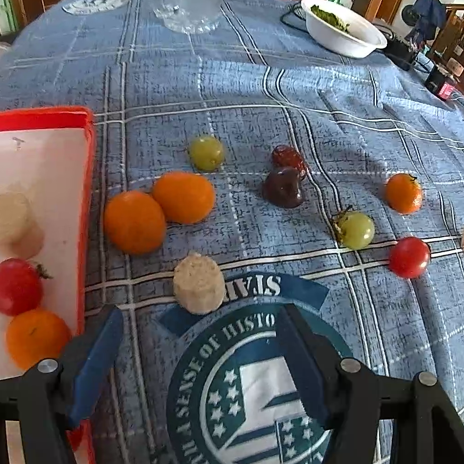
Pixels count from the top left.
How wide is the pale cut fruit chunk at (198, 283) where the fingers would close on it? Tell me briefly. Just about 2.6 cm.
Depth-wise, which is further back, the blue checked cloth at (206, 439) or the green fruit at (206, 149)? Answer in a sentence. That's the green fruit.
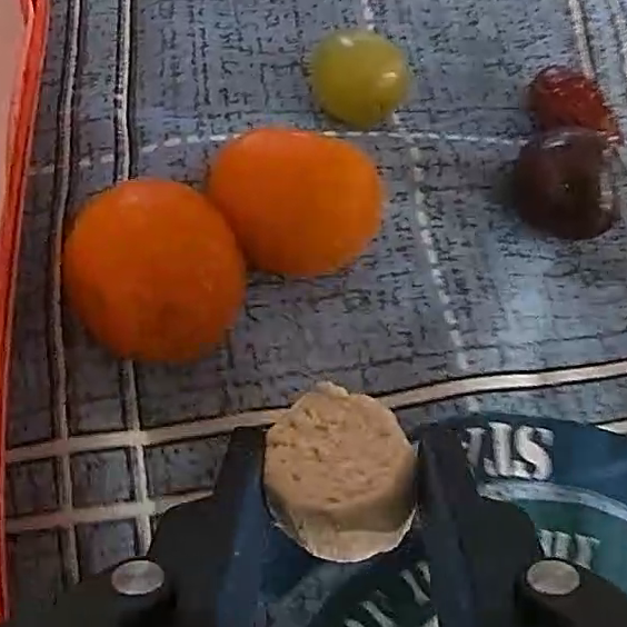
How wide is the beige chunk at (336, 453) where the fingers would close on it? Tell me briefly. Just about 2.4 cm.
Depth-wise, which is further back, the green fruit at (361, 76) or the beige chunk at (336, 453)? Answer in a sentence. That's the green fruit.
